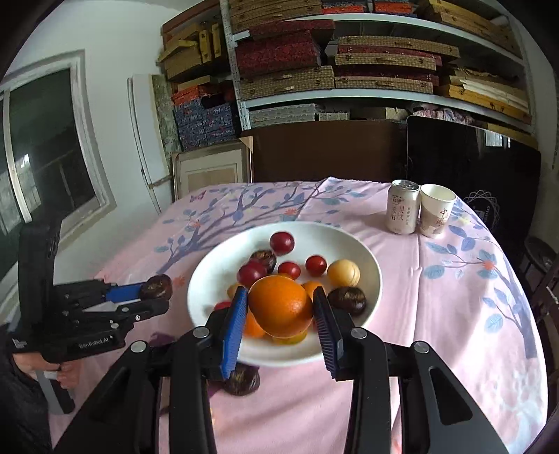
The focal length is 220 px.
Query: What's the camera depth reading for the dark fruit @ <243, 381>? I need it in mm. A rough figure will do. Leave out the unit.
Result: 175
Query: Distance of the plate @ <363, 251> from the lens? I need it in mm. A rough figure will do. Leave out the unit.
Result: 292
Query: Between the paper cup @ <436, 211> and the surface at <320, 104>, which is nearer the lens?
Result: paper cup @ <436, 211>
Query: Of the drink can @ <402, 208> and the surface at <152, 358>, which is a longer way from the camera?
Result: drink can @ <402, 208>
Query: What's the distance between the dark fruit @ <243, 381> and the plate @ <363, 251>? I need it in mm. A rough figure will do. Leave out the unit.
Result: 228
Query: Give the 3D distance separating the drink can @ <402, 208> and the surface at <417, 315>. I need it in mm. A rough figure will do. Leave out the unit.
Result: 191
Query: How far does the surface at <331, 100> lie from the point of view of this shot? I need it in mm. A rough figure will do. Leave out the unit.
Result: 1036
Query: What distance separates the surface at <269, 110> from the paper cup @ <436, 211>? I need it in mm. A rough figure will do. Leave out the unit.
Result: 1109
